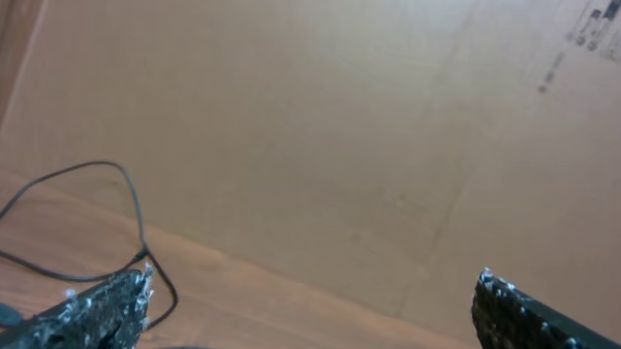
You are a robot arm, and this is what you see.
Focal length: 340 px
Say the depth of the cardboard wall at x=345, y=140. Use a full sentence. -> The cardboard wall at x=345, y=140 lies at roughly 24.5 inches from the camera.
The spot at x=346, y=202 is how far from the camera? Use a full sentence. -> In this image, the depth of the spot at x=346, y=202 is roughly 25.2 inches.
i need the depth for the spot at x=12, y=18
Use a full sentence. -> The depth of the spot at x=12, y=18 is 22.7 inches.
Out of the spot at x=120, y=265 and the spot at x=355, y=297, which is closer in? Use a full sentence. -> Of the spot at x=120, y=265 and the spot at x=355, y=297, nearest the camera position is the spot at x=120, y=265.
